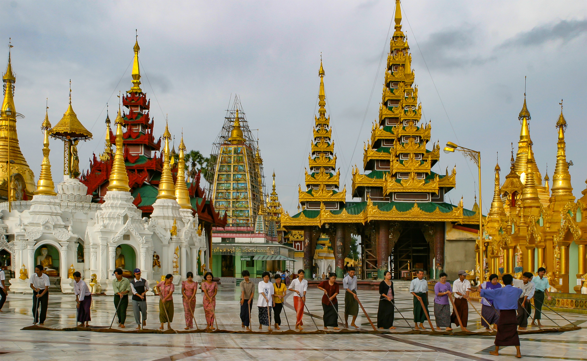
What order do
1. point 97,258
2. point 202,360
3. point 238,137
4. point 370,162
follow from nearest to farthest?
point 202,360
point 97,258
point 370,162
point 238,137

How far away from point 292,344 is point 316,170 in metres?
32.9

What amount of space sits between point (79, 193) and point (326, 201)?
17.1m

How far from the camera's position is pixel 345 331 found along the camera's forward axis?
12.6m

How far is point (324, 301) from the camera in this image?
43.1 feet

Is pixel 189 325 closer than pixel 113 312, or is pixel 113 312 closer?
pixel 189 325

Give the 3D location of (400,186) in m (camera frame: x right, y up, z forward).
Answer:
(6.71, -0.37, 38.09)

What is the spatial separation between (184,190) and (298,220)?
788cm

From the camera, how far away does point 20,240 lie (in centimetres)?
2534

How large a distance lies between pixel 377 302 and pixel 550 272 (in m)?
6.17

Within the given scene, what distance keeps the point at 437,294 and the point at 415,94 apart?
3222 cm

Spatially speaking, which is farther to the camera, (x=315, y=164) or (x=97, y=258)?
(x=315, y=164)

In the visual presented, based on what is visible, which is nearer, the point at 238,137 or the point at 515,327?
the point at 515,327

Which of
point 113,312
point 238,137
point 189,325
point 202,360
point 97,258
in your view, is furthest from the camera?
point 238,137

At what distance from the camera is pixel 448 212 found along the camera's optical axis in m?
36.7

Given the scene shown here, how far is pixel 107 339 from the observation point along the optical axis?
11.2 metres

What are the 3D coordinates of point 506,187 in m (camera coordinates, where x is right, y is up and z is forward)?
(11.20, -0.34, 31.94)

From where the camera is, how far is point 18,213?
2702 cm

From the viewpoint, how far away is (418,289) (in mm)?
12859

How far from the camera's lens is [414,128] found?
4081cm

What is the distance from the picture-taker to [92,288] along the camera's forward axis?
2392 centimetres

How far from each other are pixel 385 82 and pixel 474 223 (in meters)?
13.2

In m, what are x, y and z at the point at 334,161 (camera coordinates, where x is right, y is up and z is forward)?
(2.91, 1.35, 43.44)
